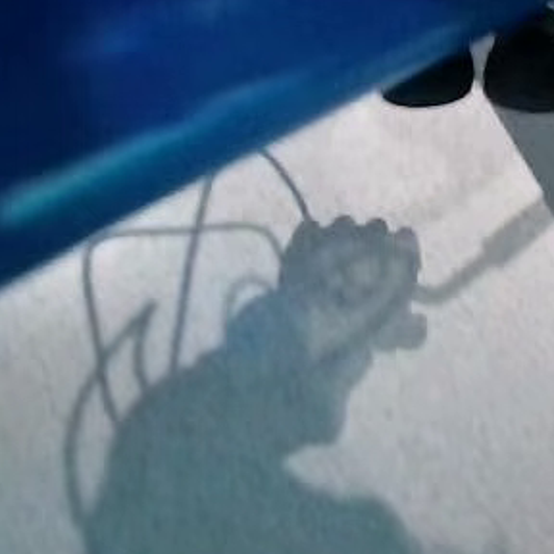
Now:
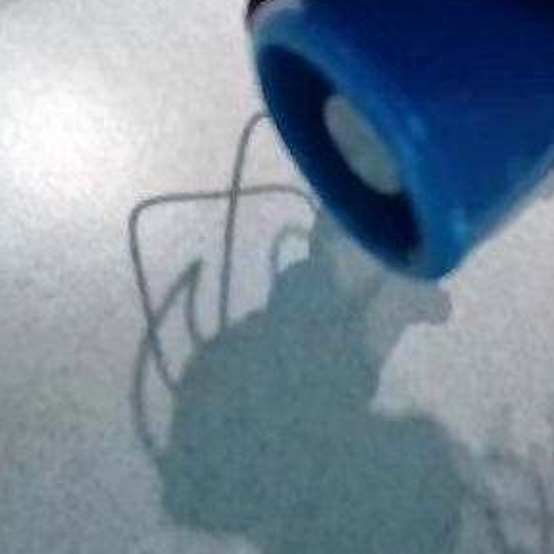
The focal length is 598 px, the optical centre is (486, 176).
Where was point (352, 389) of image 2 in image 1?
[267, 465]
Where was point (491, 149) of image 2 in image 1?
moved
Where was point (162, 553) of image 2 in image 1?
out of view
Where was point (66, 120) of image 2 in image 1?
out of view
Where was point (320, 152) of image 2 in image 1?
moved
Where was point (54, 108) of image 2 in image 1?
out of view
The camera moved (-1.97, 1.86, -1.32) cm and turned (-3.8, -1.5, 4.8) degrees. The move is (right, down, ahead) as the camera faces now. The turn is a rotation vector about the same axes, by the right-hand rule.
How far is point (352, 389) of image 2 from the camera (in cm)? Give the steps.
Same point in image 1: (267, 465)
Lens distortion: small
Corrected for the turn = (267, 465) rotated by (3.8, 1.5, -4.8) degrees = (313, 431)
Disparity in y = 431 - 389 = 42 px
Pixels from centre = 431 - 176 = 255 px
Depth = (focal length · move down - pixels from centre · move ahead) / disparity = (598 · 1.86 - 255 · (-1.32)) / 42 = (1112.28 - (-336.6)) / 42 = 1448.88 / 42 = 34.5 cm
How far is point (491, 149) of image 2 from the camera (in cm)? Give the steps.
Same point in image 1: it moved, so can't triangulate
Depth by eye ≈ 7.1 cm
